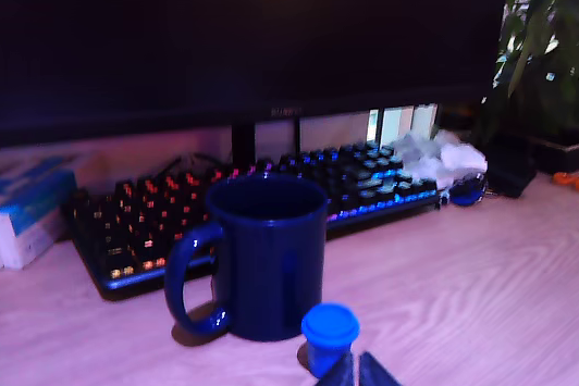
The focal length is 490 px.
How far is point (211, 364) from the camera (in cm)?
32.4
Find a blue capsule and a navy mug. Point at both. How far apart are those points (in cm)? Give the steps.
Blue capsule: at (330, 336), depth ≈ 29.6 cm
Navy mug: at (265, 256), depth ≈ 30.9 cm
Offset in the image plane ≈ 6.4 cm
Depth offset = 30.9 - 29.6 = 1.3 cm
Total distance = sqrt(offset in the image plane^2 + depth offset^2) = sqrt(6.4^2 + 1.3^2) = 6.5 cm
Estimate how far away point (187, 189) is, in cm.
45.7
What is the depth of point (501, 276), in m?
0.44
